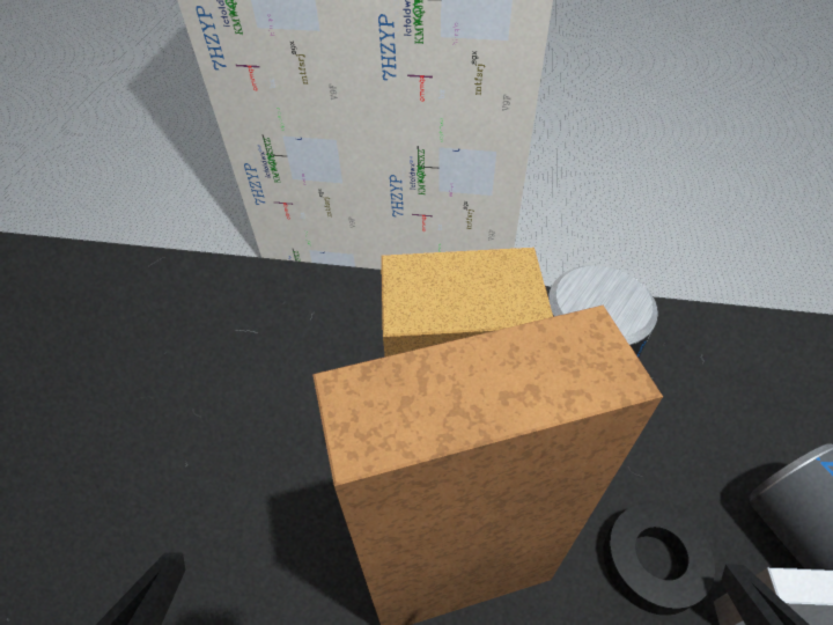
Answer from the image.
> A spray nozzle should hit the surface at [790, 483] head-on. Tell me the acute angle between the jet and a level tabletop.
About 44 degrees.
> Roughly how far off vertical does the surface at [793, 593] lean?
About 90 degrees.
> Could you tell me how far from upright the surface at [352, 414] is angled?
About 90 degrees.
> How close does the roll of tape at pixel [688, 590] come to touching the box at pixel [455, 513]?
About 4 cm.
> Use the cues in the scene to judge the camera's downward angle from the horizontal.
About 50 degrees.
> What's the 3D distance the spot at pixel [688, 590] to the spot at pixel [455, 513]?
About 21 cm.
